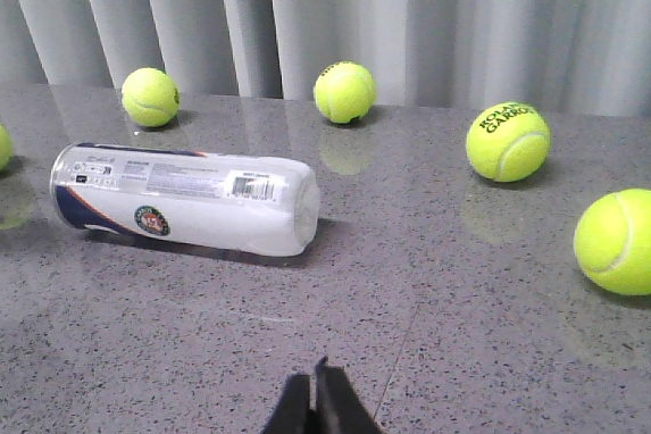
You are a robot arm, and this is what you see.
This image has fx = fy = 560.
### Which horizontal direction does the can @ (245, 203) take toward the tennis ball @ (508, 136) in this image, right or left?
right

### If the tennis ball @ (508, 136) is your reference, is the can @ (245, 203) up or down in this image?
down

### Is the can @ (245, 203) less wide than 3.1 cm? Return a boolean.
false

